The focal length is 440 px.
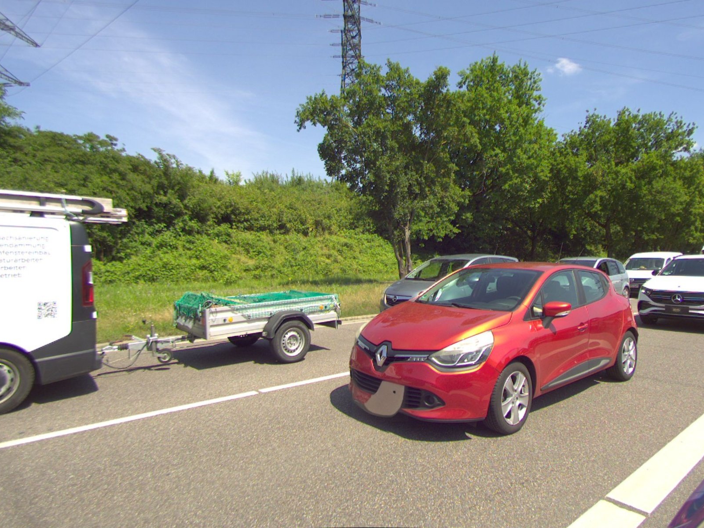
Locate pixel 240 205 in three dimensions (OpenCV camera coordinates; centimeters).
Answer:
(-592, -298, 2346)

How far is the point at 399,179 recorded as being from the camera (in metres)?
14.1

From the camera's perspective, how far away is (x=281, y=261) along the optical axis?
20.9 metres

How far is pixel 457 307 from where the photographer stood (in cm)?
424

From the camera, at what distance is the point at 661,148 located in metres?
23.2

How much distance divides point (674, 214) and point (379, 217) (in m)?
28.8

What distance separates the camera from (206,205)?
2097 centimetres

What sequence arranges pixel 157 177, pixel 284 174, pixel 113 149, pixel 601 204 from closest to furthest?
pixel 113 149
pixel 157 177
pixel 601 204
pixel 284 174

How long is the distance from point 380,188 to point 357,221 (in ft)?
48.0

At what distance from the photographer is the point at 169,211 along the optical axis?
19.8 metres

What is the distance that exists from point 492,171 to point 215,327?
26804mm

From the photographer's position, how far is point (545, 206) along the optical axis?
3225 centimetres

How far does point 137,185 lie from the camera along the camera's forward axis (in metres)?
16.7

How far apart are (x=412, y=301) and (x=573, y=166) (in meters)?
24.8

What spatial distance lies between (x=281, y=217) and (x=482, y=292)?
20143 mm

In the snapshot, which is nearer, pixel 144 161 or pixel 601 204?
pixel 144 161

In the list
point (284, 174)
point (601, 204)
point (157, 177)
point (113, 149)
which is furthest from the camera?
point (284, 174)

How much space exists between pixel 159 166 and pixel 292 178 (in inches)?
473

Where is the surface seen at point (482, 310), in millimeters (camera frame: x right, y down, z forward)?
(1228, 419, 4066)

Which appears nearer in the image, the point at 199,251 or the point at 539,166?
the point at 199,251

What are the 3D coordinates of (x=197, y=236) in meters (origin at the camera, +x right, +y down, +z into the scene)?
(-6.98, -1.19, 20.12)

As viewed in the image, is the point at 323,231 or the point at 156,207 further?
the point at 323,231

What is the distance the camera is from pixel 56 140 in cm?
1677
